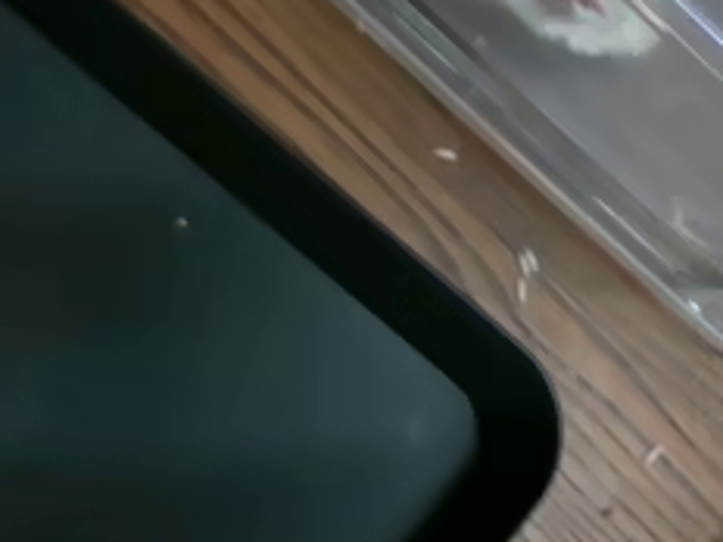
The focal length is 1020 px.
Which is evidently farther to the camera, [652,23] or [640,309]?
[640,309]

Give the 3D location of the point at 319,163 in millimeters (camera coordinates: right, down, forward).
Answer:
(-10, -27, 271)

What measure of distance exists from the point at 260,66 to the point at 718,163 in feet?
0.412

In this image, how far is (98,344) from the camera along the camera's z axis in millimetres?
256

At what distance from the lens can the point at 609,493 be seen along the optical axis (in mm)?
269

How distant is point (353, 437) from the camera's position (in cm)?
26.0

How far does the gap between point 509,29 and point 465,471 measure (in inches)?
4.43

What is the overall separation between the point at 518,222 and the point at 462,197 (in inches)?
0.66

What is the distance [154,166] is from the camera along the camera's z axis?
0.865ft

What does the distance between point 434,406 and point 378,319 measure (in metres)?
0.027

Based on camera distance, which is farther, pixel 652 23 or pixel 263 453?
pixel 263 453

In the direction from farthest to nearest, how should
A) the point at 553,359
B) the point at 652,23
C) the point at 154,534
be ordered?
1. the point at 553,359
2. the point at 154,534
3. the point at 652,23

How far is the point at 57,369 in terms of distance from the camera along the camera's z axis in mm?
255

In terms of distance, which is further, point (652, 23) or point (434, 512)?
point (434, 512)

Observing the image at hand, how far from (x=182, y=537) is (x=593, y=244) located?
0.133 m

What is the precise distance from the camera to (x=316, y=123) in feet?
0.893

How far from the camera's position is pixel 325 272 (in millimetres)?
264

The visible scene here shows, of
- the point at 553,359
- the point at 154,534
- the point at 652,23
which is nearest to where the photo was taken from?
the point at 652,23

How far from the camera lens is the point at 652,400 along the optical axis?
0.274 metres

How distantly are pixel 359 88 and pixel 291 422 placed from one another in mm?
89

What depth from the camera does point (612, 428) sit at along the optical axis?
27.2 centimetres

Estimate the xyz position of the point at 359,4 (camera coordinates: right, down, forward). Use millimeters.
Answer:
(1, -68, 274)

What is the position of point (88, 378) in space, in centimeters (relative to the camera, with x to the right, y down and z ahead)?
(-6.5, 2.7, 25.5)
